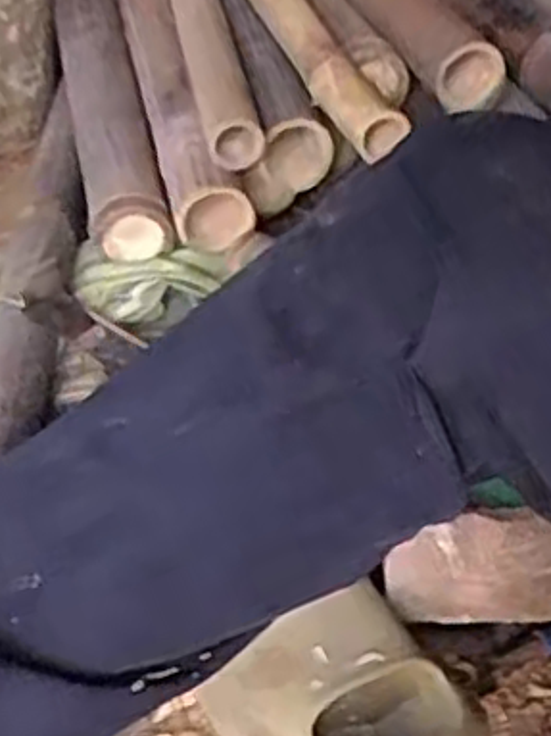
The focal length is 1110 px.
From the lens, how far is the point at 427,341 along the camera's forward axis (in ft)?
1.558

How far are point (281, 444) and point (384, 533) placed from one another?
0.060 meters

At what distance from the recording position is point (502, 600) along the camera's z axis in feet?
1.902

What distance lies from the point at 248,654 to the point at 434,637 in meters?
0.124

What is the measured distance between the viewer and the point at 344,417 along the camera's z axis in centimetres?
47.9

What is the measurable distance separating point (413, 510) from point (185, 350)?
0.436 ft

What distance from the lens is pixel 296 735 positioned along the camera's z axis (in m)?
0.499

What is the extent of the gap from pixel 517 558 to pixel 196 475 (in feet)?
0.670

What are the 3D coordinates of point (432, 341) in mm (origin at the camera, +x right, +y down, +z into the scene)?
(67, -11, 474)

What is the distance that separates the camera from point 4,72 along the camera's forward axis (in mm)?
1037

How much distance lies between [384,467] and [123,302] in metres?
0.382

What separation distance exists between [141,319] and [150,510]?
33.8 centimetres

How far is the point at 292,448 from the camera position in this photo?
0.480m

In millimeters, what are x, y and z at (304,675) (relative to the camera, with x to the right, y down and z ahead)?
(14, 146, 516)

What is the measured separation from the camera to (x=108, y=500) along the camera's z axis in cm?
48.6

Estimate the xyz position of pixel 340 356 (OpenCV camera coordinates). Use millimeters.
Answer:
(28, -4, 485)

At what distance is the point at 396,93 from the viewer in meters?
0.927

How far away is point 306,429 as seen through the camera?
1.575ft
